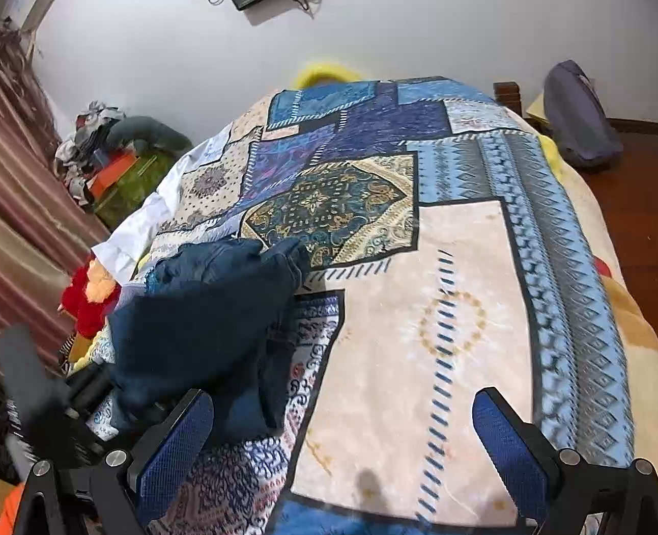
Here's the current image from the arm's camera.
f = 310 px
Operator: At which pixel can you see the patchwork-covered bed, and how far away, in inches? If something is missing from the image, reply none.
Robot: (466,312), 9 inches
Operator: What is the distance between the camera and the patchwork bedspread at (440,312) (inches)? Roughly is fine. Answer in a sentence. If something is missing from the image, reply none.
Robot: Its depth is about 9 inches.
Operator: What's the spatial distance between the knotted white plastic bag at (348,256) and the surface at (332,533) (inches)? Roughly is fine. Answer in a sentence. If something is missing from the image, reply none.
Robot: none
Operator: Please estimate how far the surface at (422,324) lies from the surface at (505,372). Give it in inches. Roughly is fine. Tell me briefly.
Robot: Straight line: 3 inches.
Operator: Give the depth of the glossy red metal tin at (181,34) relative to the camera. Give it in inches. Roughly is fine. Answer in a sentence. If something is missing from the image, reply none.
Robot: none
